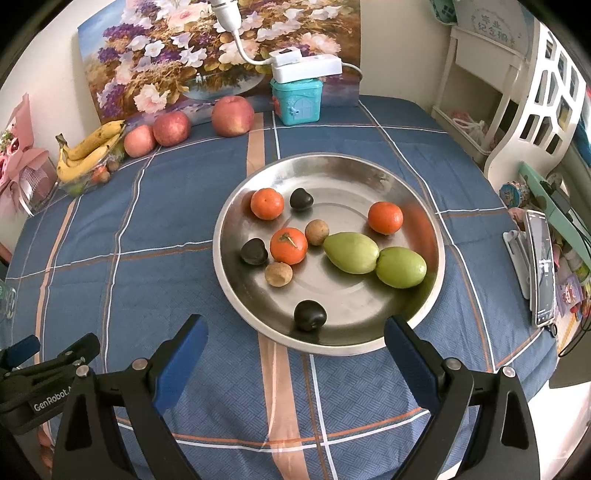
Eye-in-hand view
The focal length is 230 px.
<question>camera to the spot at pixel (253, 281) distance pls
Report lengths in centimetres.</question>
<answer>About 22.0cm</answer>
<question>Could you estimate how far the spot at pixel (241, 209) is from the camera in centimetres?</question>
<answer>About 24.6cm</answer>
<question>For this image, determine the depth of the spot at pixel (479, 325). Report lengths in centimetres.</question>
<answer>About 18.2cm</answer>
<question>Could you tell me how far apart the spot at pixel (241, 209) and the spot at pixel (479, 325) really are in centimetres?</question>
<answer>About 30.5cm</answer>
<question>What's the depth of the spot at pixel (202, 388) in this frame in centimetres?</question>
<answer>About 16.9cm</answer>
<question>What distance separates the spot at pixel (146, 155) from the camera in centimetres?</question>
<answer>About 36.0cm</answer>
